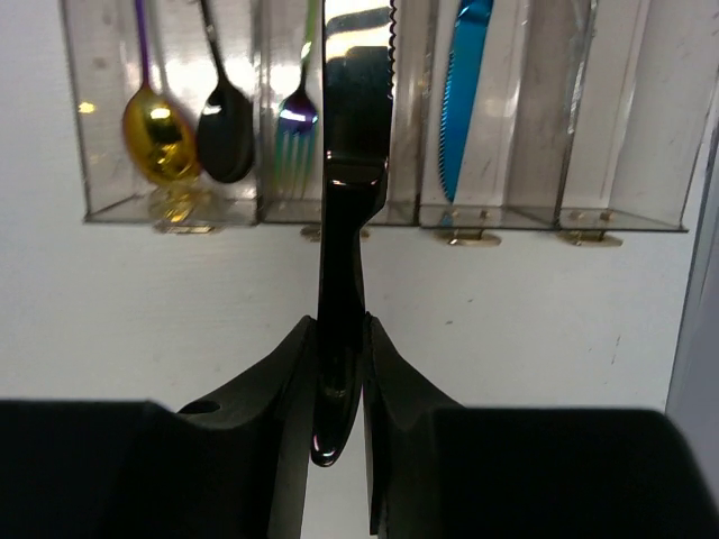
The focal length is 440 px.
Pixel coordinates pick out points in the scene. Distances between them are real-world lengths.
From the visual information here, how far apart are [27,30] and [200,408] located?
0.877 ft

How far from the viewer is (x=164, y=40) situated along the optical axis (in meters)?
0.240

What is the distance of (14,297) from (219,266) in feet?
0.418

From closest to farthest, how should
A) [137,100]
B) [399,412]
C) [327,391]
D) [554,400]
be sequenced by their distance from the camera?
1. [399,412]
2. [327,391]
3. [137,100]
4. [554,400]

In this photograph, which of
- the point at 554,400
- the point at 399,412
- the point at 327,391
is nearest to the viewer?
the point at 399,412

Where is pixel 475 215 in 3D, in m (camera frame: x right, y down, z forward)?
(0.078, -0.041, 0.297)

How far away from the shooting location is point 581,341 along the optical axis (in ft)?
1.125

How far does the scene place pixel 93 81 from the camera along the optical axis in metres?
0.243

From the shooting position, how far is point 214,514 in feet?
0.157

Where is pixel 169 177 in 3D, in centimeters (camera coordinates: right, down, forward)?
(-10.8, -5.6, 24.7)

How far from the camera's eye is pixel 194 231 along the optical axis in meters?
0.275

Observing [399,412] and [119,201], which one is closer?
[399,412]

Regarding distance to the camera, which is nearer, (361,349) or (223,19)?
(361,349)

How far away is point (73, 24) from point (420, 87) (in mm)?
194

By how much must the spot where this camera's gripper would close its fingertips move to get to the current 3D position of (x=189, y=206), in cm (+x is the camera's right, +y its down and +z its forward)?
(-9.2, -5.7, 10.3)

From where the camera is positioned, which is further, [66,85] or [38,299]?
[38,299]

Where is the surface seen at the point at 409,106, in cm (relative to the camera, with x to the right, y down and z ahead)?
(3.0, -10.4, 26.7)

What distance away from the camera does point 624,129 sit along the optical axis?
293 millimetres

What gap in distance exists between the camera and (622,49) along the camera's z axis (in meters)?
0.277

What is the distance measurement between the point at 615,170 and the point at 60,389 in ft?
1.337

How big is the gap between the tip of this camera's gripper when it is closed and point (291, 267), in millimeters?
149

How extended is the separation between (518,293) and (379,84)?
250 millimetres

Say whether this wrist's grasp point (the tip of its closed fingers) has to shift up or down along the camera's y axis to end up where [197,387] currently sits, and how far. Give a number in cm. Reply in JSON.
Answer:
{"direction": "down", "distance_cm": 6.2}

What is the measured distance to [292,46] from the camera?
9.81 inches

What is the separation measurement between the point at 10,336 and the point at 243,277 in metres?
0.152

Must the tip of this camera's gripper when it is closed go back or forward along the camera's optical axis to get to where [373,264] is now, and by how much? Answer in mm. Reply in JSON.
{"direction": "forward", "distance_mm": 149}

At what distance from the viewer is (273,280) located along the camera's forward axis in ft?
0.960
